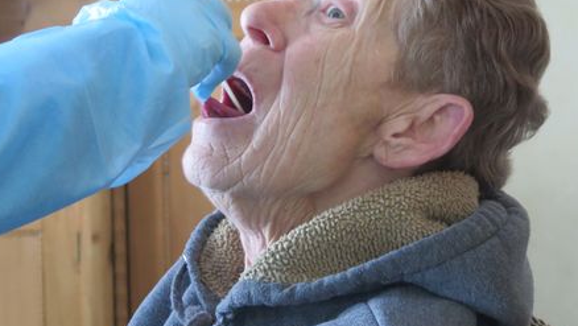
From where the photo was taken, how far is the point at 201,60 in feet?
3.39

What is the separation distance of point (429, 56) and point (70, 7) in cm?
218

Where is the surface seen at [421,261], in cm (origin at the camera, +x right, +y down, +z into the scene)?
(11, 8, 103)

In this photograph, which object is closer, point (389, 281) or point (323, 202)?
point (389, 281)

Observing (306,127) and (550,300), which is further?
(550,300)

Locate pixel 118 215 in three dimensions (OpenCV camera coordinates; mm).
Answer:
(-398, 123, 2750)

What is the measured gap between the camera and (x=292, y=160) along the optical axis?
1.23 m

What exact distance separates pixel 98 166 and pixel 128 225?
189 cm

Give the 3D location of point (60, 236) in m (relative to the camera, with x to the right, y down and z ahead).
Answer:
(-0.54, 0.18, 2.78)

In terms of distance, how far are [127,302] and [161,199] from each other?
0.29 m

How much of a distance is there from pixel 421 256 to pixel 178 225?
175 centimetres

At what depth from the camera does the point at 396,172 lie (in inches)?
49.0

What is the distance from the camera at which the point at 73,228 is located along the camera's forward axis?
109 inches

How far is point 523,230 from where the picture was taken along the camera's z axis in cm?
111

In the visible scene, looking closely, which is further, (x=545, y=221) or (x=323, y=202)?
(x=545, y=221)

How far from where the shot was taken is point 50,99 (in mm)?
869

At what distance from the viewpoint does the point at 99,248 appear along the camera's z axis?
9.08 ft

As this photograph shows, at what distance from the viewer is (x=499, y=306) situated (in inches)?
41.0

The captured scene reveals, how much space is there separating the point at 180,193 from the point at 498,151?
5.08ft

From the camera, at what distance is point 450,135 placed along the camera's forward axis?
1.21m

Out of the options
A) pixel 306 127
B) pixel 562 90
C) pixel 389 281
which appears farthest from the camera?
pixel 562 90

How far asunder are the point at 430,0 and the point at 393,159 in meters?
0.16

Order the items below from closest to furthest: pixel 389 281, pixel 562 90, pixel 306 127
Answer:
pixel 389 281
pixel 306 127
pixel 562 90
